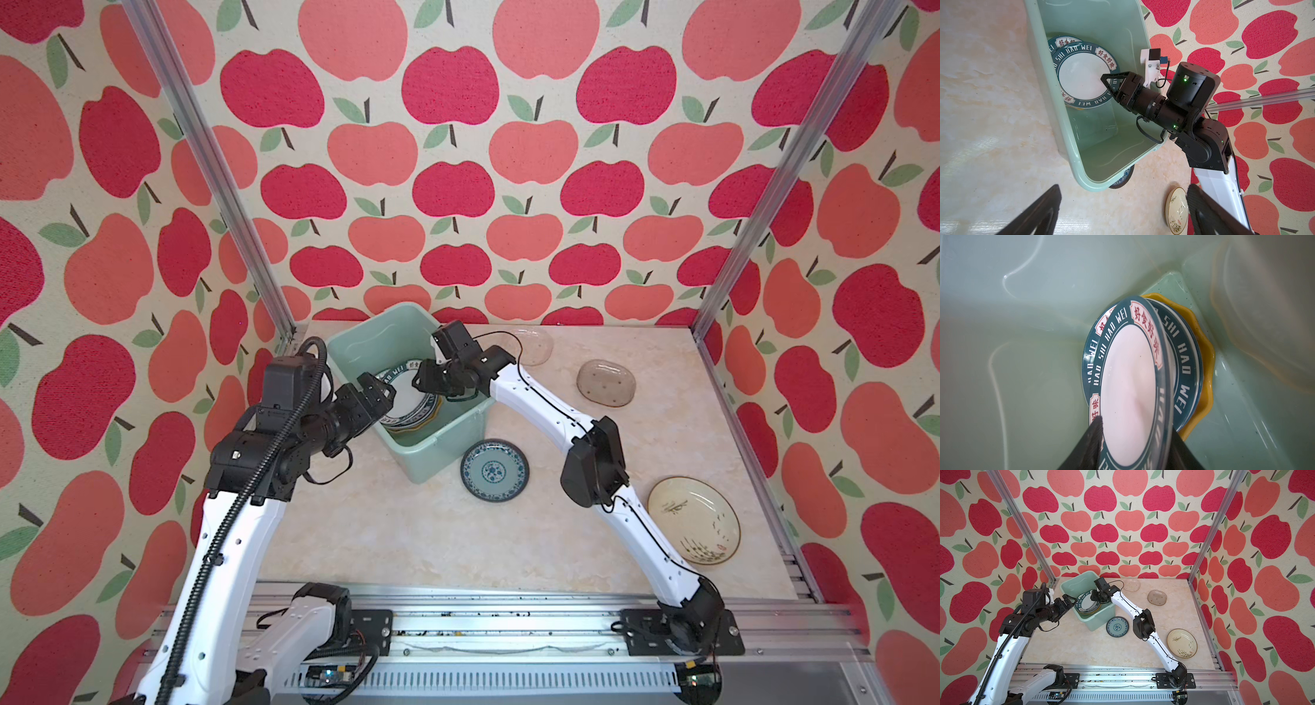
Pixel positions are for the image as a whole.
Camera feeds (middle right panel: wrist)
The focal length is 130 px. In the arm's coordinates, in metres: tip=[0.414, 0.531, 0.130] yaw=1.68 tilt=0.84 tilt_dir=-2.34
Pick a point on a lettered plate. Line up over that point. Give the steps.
Lettered plate: pixel (1128, 387)
Spot straight below the gripper: (1144, 412)
Gap right in the image ≈ -0.024 m
Gap up in the image ≈ 0.017 m
Image right, in the arm's axes = (cos(yaw), sin(yaw)) = (cos(1.68), sin(1.68)) = (-0.109, 0.994)
Image up, in the arm's axes = (-sin(yaw), cos(yaw)) = (-0.994, -0.109)
Move = gap right × image right + gap up × image up = -0.024 × (-0.109, 0.994) + 0.017 × (-0.994, -0.109) = (-0.014, -0.026) m
New position = tip + move = (0.414, 0.531) + (-0.014, -0.026) = (0.400, 0.505) m
Length of the move = √((-0.014)² + (-0.026)²) = 0.030 m
Already lined up (within 0.02 m)? 0.030 ≥ 0.02, so no
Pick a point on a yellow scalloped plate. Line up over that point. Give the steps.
Yellow scalloped plate: pixel (1205, 377)
Spot straight below the gripper: (1144, 412)
Gap right in the image ≈ 0.044 m
Gap up in the image ≈ 0.026 m
Image right, in the arm's axes = (cos(yaw), sin(yaw)) = (cos(1.68), sin(1.68)) = (-0.109, 0.994)
Image up, in the arm's axes = (-sin(yaw), cos(yaw)) = (-0.994, -0.109)
Move = gap right × image right + gap up × image up = 0.044 × (-0.109, 0.994) + 0.026 × (-0.994, -0.109) = (-0.031, 0.041) m
New position = tip + move = (0.414, 0.531) + (-0.031, 0.041) = (0.383, 0.572) m
Length of the move = √((-0.031)² + 0.041²) = 0.051 m
Already lined up (within 0.02 m)? 0.051 ≥ 0.02, so no
